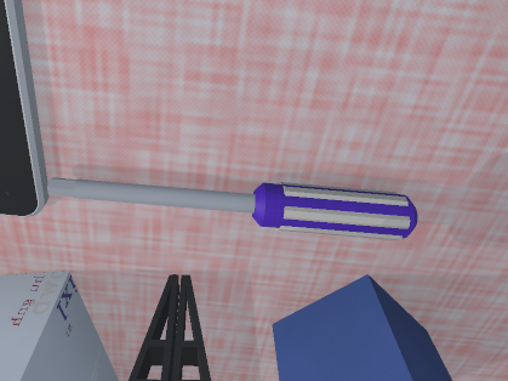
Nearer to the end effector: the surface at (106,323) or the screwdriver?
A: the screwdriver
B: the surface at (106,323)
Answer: A
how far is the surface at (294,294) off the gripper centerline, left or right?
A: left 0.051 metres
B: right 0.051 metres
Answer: B
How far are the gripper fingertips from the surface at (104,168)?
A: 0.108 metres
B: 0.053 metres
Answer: B
